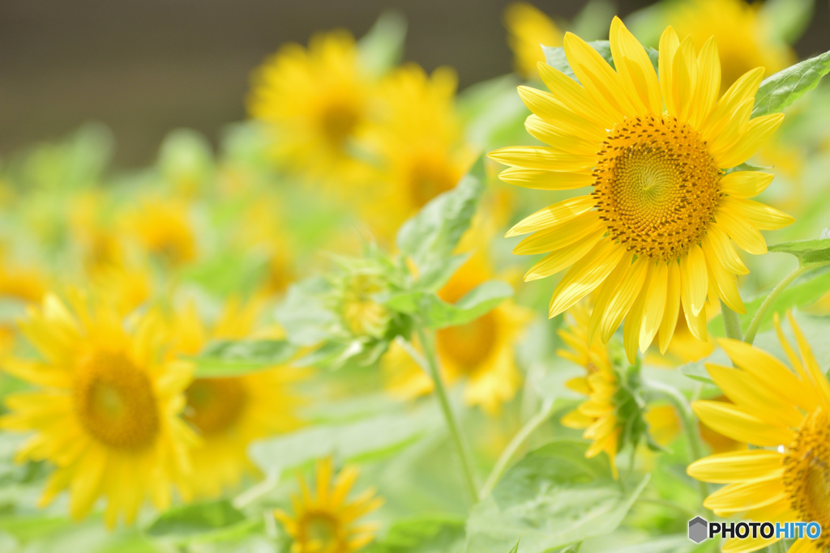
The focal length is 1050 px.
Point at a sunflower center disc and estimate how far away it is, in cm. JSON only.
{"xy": [656, 186], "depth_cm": 47.2}
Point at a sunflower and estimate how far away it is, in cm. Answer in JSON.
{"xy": [644, 184], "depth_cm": 47.7}
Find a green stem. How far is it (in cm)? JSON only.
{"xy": [449, 414], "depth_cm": 56.2}
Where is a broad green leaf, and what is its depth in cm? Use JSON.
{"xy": [348, 439], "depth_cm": 67.1}
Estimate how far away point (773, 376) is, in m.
0.41
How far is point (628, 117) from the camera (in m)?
0.46
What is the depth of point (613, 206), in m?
0.46
